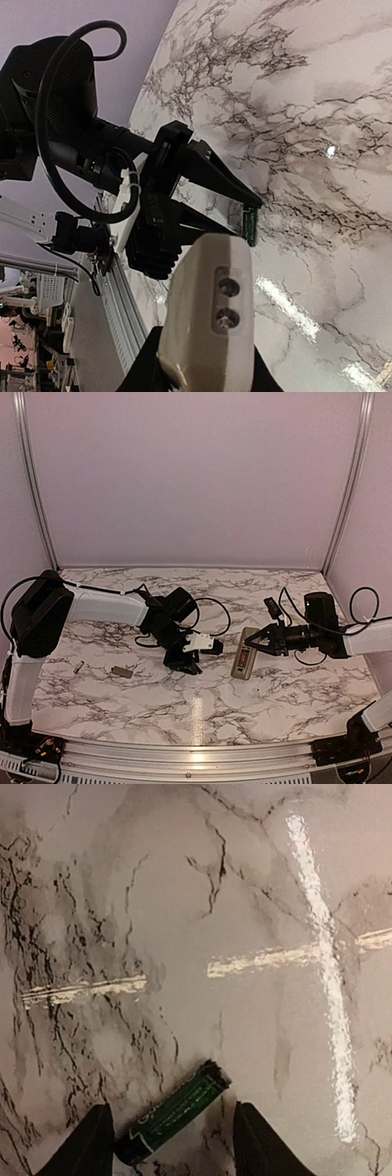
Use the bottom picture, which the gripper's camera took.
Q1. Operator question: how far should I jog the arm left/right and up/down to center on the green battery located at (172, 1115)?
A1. left 0.0 centimetres, then up 0.8 centimetres

